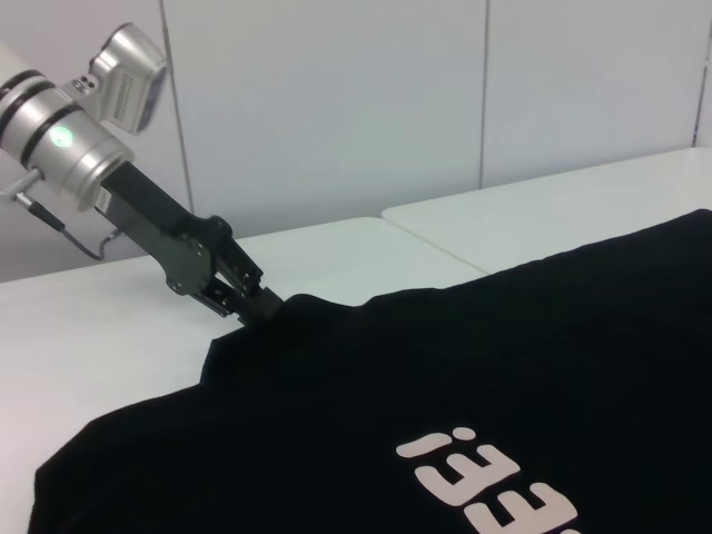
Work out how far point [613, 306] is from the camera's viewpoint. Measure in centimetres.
Approximately 56.6cm.

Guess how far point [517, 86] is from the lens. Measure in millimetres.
Depth: 908mm.

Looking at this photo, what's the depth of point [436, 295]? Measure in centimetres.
Roughly 59.4cm from the viewpoint.

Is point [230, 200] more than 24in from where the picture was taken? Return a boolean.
true

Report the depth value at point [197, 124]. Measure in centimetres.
That's 75.7cm.

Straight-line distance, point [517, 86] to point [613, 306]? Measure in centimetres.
approx 44.0cm

